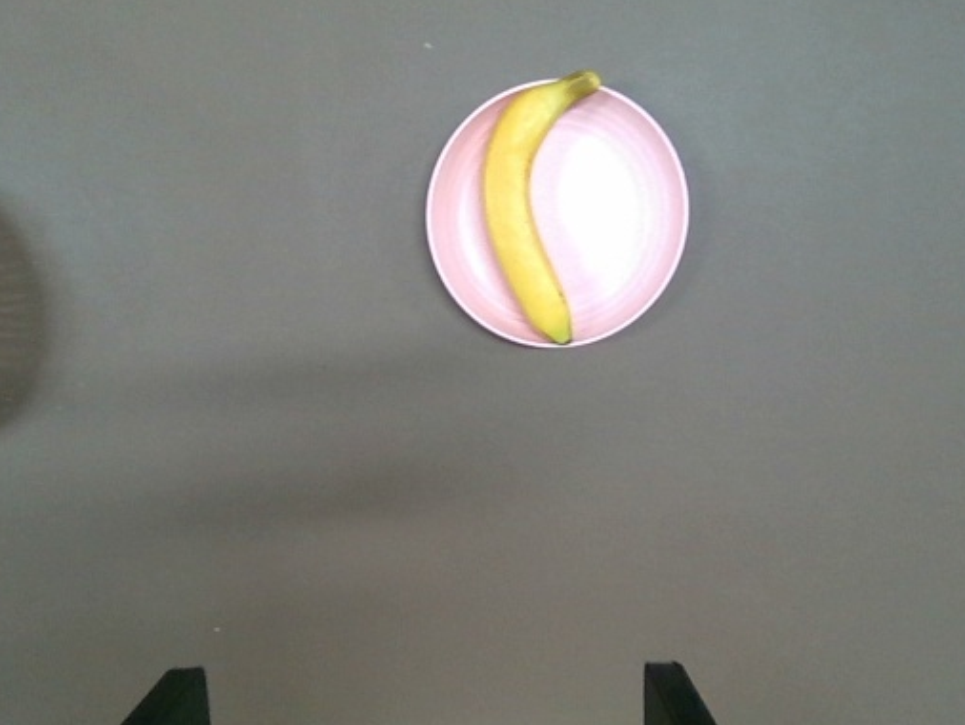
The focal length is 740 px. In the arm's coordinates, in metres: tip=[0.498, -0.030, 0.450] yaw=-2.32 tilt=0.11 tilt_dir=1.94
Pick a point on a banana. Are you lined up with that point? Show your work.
Banana: at (536, 107)
Where the gripper would land: (484, 360)
Error right in the picture ≈ 0.039 m
Error up in the picture ≈ 0.188 m
Picture right, in the arm's axes = (cos(yaw), sin(yaw)) = (cos(-2.32), sin(-2.32)) = (-0.681, -0.732)
Picture up, in the arm's axes = (-sin(yaw), cos(yaw)) = (0.732, -0.681)
Move = error right * picture right + error up * picture up = 0.039 * (-0.681, -0.732) + 0.188 * (0.732, -0.681) = (0.111, -0.157) m
New position = tip + move = (0.498, -0.030) + (0.111, -0.157) = (0.609, -0.187) m
Length of the move = sqrt(0.111^2 + (-0.157)^2) = 0.192 m
Lined up (within 0.02 m)? 0.192 >= 0.02, so no
